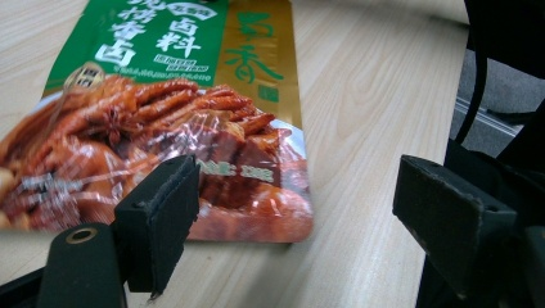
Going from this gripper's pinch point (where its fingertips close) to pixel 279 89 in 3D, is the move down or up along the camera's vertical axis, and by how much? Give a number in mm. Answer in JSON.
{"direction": "up", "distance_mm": 54}

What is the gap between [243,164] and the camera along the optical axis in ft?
0.511

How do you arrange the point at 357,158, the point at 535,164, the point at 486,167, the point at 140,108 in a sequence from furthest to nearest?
the point at 535,164 > the point at 486,167 > the point at 357,158 > the point at 140,108

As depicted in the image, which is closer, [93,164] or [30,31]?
[93,164]

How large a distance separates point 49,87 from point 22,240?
92 mm

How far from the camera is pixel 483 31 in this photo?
0.294m

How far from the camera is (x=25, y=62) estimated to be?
18.0cm

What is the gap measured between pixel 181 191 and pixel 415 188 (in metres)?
0.071

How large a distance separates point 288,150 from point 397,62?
145 mm

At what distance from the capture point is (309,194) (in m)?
0.157

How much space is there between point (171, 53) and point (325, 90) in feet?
0.372

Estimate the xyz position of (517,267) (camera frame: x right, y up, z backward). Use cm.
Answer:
(5.3, -2.5, -6.0)

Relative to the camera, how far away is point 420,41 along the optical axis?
266 mm

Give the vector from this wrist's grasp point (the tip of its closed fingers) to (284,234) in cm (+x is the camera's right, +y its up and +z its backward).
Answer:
(-0.3, -3.3, -2.7)

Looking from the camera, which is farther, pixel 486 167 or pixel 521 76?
pixel 521 76

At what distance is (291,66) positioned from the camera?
0.215 m

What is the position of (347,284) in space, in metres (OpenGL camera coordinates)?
(0.037, -0.064, -0.136)

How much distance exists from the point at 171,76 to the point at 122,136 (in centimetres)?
5.4

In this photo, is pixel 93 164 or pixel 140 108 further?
pixel 140 108

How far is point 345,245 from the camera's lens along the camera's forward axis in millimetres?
147

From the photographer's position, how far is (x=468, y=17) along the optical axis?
11.76 inches

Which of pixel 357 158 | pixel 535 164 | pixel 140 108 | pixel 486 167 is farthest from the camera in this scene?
pixel 535 164

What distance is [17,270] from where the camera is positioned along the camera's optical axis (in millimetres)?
119

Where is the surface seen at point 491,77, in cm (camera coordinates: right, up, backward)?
(105.9, 37.1, -133.8)

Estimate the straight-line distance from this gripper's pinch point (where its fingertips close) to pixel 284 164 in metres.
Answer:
0.050

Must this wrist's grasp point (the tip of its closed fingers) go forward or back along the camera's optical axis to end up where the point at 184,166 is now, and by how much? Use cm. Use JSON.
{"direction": "back", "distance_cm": 2.7}

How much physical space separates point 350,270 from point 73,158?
0.483 feet
